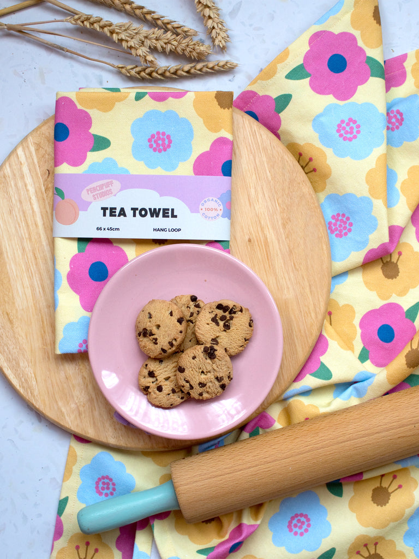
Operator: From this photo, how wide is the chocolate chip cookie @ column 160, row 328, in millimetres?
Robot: 48 millimetres
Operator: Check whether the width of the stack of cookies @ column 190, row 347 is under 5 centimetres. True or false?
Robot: false
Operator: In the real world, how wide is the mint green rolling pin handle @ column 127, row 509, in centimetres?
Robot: 2.4 centimetres
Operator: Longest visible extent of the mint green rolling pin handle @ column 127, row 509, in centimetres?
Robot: 8.5 centimetres
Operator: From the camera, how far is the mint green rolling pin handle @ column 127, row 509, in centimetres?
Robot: 57.7 centimetres
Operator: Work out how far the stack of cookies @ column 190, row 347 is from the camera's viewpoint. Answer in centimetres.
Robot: 59.3 centimetres
